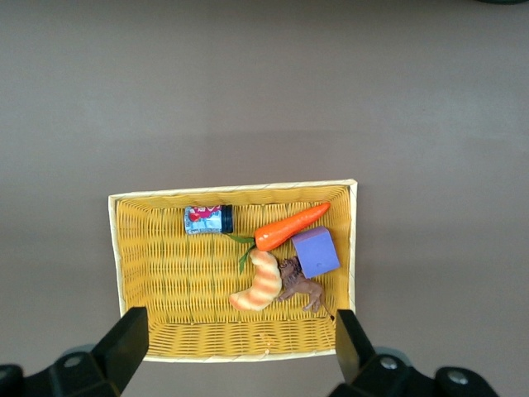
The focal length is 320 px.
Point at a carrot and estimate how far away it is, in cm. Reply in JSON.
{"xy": [273, 235], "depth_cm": 53.0}
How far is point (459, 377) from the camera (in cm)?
9.4
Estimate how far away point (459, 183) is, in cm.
56.4
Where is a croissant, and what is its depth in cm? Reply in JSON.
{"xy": [265, 289], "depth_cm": 54.3}
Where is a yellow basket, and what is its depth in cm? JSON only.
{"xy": [175, 273], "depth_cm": 57.2}
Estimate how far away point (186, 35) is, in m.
0.531
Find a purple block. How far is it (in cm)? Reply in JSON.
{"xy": [312, 244], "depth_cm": 52.2}
